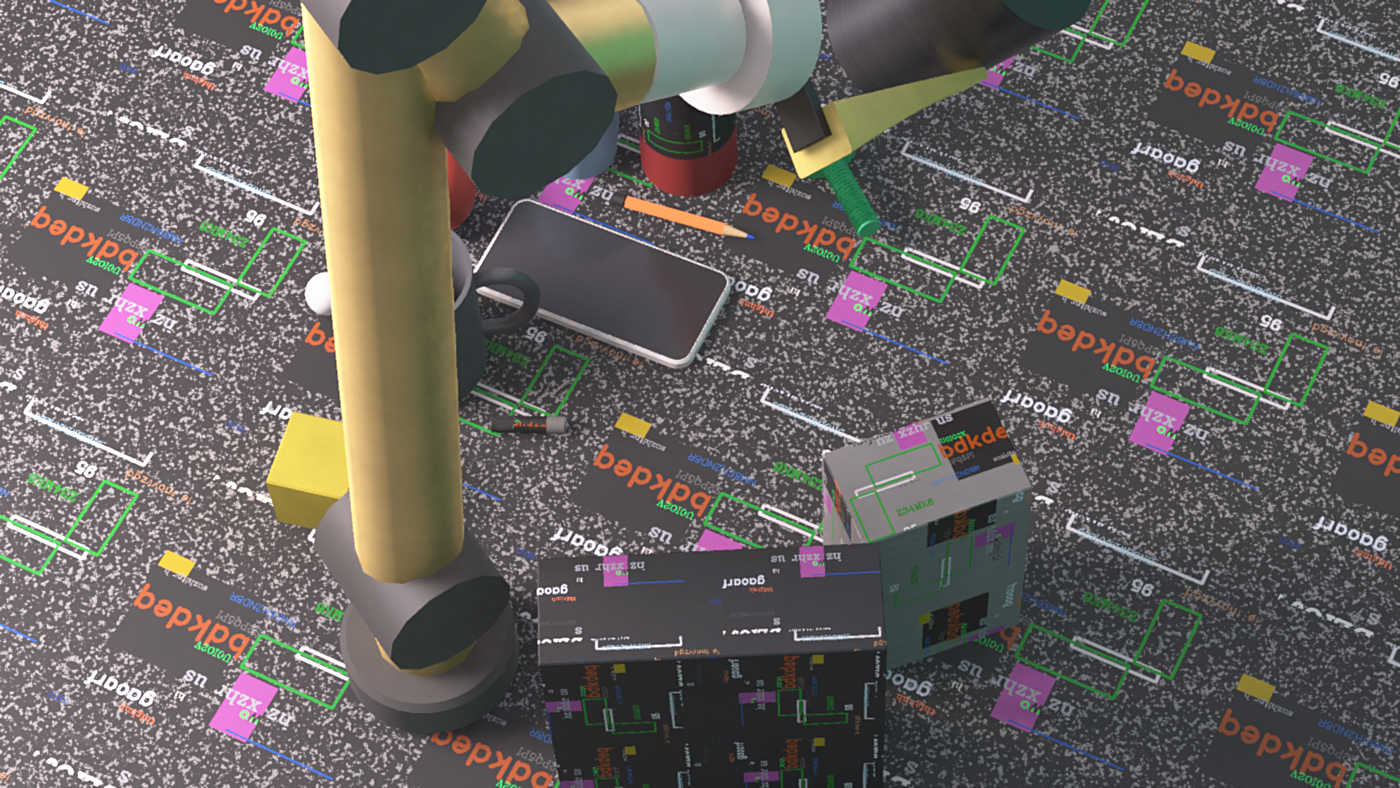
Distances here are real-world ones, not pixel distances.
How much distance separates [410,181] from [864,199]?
59.2cm

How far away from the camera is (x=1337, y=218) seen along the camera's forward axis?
2008mm

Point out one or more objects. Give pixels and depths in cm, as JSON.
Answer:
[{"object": "box", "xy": [936, 526], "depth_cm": 173.5}, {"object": "phone", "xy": [607, 283], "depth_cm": 199.4}]

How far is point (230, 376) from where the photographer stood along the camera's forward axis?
77.95 inches

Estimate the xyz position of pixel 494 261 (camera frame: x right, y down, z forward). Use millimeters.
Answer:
(-125, -80, 2005)

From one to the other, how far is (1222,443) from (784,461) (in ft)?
0.841

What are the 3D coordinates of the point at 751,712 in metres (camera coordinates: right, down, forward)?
(0.027, 0.165, 1.713)

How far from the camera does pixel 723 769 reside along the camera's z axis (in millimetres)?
1774

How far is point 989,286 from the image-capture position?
1993 mm

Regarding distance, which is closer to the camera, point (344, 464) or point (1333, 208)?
point (344, 464)

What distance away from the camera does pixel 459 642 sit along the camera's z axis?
1790mm

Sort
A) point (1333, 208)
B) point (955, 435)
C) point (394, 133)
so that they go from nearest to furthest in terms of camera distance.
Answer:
point (394, 133) < point (955, 435) < point (1333, 208)

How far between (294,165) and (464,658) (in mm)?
382

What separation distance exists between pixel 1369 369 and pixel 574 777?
543mm

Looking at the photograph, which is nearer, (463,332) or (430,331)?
(430,331)

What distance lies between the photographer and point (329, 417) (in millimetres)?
1963

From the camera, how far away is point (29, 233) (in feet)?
6.685

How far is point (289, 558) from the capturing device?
191.6 cm
